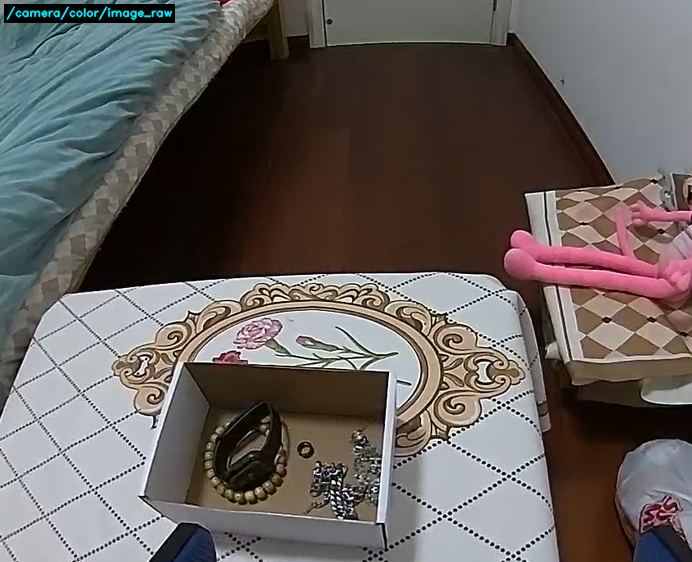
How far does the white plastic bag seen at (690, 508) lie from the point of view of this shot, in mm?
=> Roughly 550 millimeters.
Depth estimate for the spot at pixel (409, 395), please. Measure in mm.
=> Roughly 437 millimeters.
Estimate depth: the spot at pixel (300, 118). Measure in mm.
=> Roughly 1785 millimeters.
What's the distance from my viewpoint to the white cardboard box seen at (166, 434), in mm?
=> Roughly 366 millimeters.
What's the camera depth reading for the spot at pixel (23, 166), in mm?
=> Roughly 608 millimeters.
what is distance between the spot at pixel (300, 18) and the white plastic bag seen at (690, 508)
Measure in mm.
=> Roughly 2397 millimeters.
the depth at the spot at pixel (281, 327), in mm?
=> Roughly 508 millimeters.
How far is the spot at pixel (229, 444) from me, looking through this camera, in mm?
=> Roughly 403 millimeters.
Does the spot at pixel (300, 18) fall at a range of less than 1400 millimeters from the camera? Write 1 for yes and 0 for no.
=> 0
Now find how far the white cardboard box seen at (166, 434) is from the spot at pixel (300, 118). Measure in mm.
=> Roughly 1588 millimeters.
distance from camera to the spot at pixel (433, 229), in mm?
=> Roughly 1291 millimeters.
